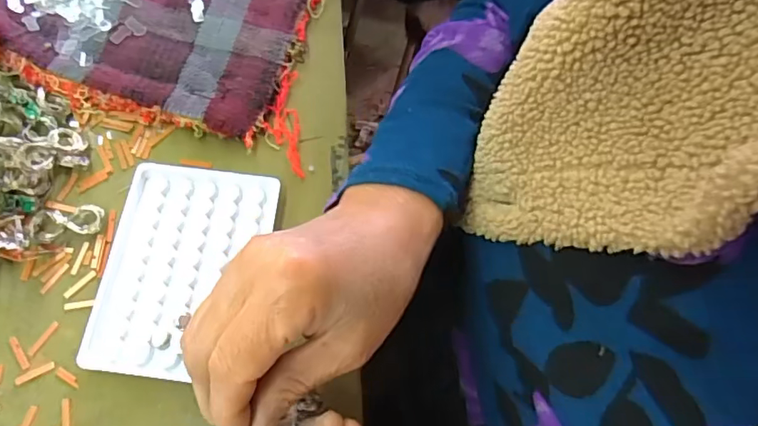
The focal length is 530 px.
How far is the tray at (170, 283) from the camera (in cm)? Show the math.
Edge pixels: (212, 169), (146, 377)
True size ≈ 13.1 cm
Size in pixels = √((212 - 146)² + (377 - 169)²) = 218 px
Depth = focal length · true size / size in pixels = 530 · 13.1 / 218 = 31.8 cm
